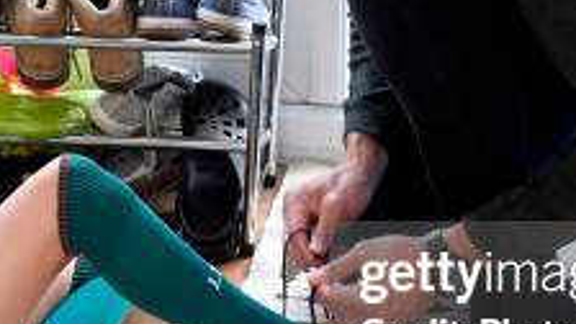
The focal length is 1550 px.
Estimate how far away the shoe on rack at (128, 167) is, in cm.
222.3
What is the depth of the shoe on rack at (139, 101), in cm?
216.4
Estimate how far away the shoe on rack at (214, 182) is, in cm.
211.5
